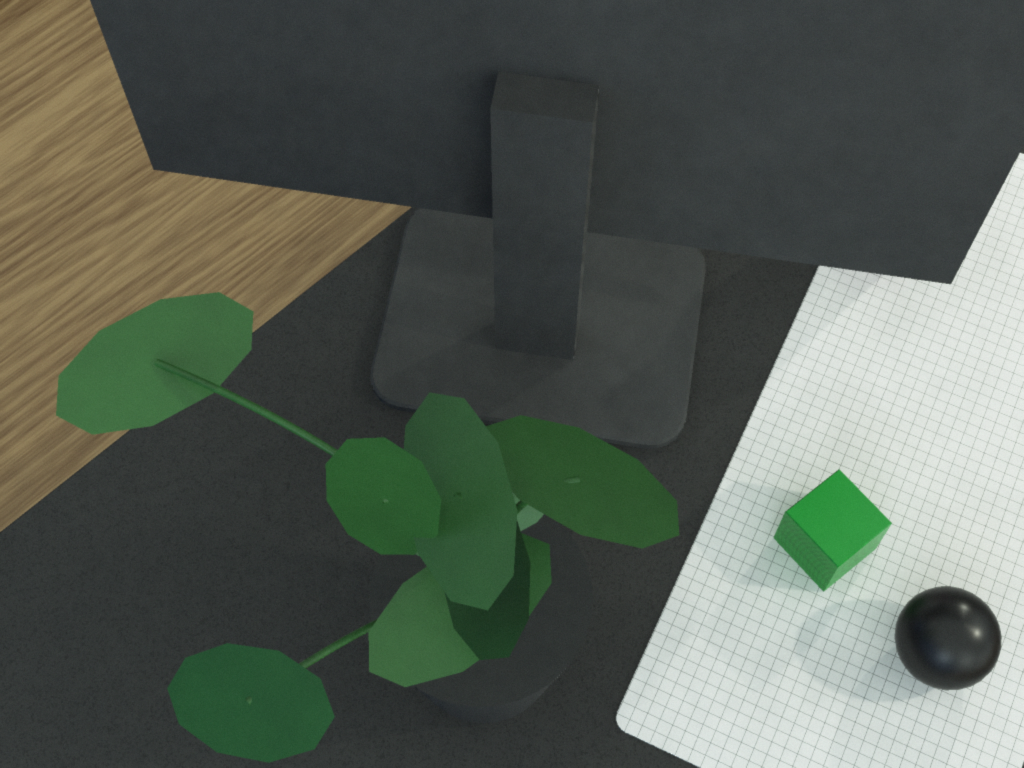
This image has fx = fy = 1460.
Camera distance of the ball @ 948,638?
87.1 cm or so.

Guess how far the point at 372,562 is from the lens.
Roughly 95.9 cm from the viewpoint.

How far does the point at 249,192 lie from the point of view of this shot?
The depth is 187.3 cm.

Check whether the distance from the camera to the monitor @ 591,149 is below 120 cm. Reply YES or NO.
YES

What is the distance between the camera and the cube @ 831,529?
It's 91.7 cm away.

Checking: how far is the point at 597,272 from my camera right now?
Depth: 104.7 cm.

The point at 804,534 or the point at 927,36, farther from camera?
Probably the point at 804,534.

